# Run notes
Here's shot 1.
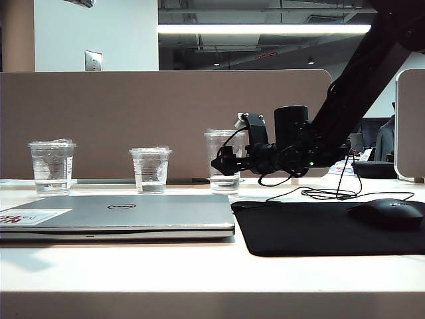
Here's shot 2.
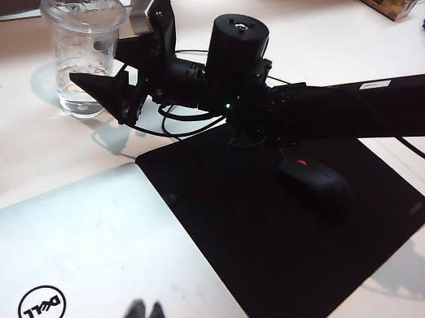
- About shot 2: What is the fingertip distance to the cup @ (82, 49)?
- roughly 0.390m
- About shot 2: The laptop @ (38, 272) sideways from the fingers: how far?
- 0.131m to the left
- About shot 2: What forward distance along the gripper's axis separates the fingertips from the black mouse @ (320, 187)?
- roughly 0.354m
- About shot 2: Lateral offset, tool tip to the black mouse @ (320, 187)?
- 0.187m to the right
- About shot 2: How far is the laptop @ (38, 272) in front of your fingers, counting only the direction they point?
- roughly 0.195m
